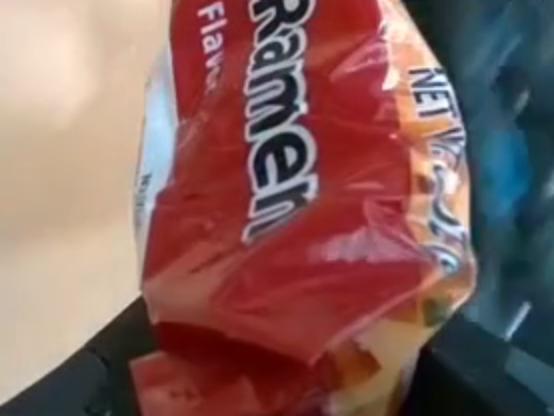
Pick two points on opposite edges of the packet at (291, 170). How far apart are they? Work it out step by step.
True size ≈ 4.2 cm
Edges: (141, 167), (467, 174)
Size in the image = sqrt((467 - 141)^2 + (174 - 167)^2) = 326 px
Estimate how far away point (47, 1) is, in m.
0.252
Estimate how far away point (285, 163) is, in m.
0.077
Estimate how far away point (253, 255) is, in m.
0.072
